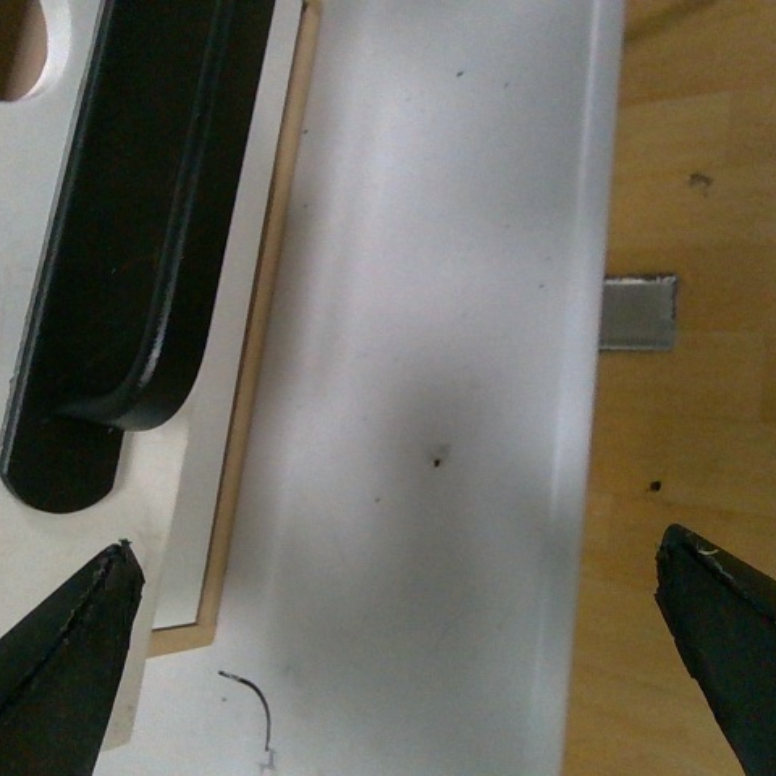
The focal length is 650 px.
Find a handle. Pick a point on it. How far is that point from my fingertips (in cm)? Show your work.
Where the fingertips would meet: at (376, 533), depth ≈ 10.2 cm
Handle: at (123, 298), depth ≈ 14.3 cm
Forward = object depth − fingertip depth = 14.3 − 10.2 = 4.1 cm
Right of the fingertips ≈ -5.2 cm
Down from the fingertips ≈ -4.3 cm
Distance = √(forward² + right² + down²) = √(4.1² + (-5.2)² + (-4.3)²) = 7.9 cm
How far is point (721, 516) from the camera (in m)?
0.875
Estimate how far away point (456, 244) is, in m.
0.273
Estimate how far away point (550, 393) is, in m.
0.238
